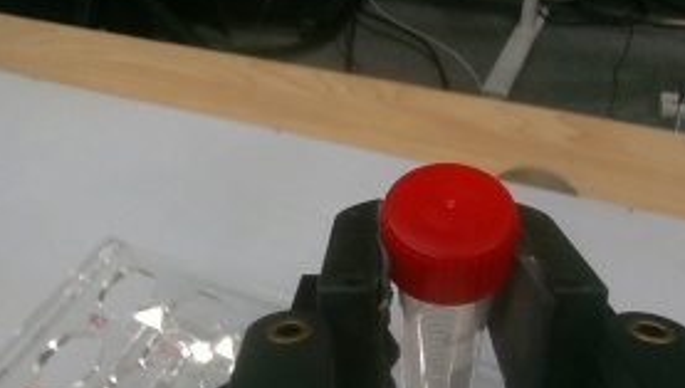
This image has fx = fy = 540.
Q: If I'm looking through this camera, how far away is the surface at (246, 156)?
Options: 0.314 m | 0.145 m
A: 0.314 m
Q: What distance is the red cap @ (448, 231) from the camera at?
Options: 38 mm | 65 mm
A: 65 mm
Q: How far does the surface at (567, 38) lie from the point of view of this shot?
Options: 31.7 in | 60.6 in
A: 60.6 in
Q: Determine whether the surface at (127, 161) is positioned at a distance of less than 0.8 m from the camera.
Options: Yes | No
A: Yes
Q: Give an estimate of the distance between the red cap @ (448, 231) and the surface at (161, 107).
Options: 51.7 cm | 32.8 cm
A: 32.8 cm
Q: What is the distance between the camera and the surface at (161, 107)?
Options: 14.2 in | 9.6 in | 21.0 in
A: 14.2 in
